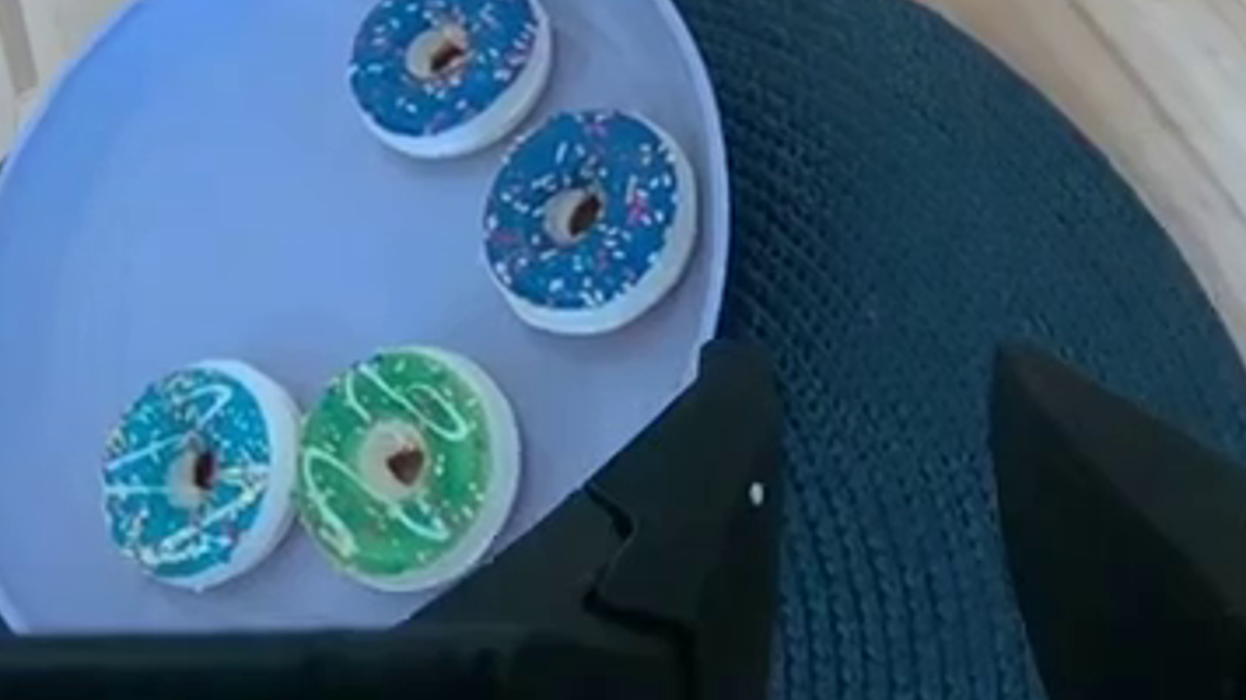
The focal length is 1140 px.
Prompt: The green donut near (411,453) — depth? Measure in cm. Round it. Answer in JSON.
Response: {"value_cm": 23}

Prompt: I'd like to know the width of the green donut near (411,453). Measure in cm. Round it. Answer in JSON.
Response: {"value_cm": 5}

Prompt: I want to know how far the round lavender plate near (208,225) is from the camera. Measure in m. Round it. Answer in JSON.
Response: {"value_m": 0.28}

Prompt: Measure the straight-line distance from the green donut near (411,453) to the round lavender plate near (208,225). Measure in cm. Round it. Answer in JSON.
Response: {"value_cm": 10}

